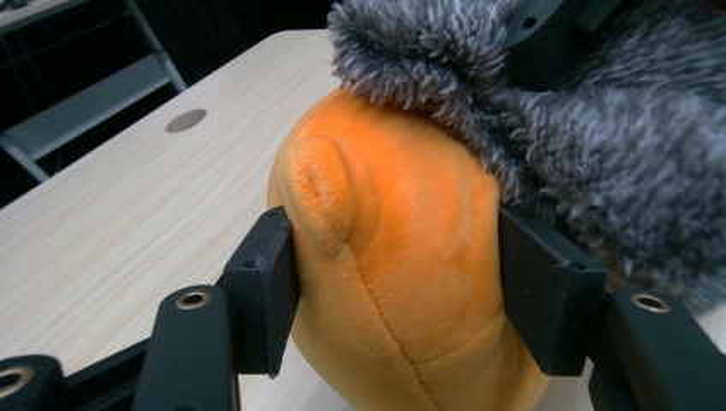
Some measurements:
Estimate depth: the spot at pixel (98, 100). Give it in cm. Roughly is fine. Around 167 centimetres.
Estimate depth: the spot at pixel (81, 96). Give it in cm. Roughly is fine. Around 162 centimetres.
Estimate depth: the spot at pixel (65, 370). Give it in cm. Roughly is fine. Around 22 centimetres.
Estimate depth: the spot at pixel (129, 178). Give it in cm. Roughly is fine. Around 36 centimetres.
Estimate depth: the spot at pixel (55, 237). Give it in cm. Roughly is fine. Around 32 centimetres.
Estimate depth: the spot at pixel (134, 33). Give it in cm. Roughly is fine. Around 167 centimetres.
